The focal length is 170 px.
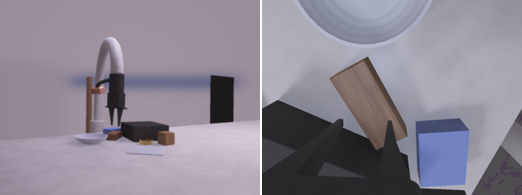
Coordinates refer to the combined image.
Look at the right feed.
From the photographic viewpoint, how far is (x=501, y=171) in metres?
1.322

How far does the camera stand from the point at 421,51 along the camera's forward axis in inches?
6.58

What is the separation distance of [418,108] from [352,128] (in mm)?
78

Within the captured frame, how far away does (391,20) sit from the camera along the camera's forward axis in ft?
0.490

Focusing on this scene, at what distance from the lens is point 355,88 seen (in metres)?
0.154

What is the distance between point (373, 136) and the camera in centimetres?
17.1

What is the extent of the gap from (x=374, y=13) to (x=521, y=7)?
0.432 ft

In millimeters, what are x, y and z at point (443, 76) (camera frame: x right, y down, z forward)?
(53, -22, 175)

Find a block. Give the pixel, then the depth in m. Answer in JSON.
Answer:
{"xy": [369, 101], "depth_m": 0.158}

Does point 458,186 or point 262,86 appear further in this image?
point 458,186

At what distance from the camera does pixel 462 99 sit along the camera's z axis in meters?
0.184

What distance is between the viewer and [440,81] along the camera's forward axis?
0.582ft

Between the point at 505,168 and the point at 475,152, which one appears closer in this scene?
the point at 475,152

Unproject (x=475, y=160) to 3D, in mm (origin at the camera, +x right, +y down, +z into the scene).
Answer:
(103, 77, 210)

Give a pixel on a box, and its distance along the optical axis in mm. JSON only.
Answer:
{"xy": [303, 127], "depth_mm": 165}

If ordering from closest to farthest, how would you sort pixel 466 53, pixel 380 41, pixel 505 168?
pixel 380 41, pixel 466 53, pixel 505 168

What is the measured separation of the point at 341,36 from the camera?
14.3cm

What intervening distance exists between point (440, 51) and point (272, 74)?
0.561 ft

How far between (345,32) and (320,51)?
0.038 m
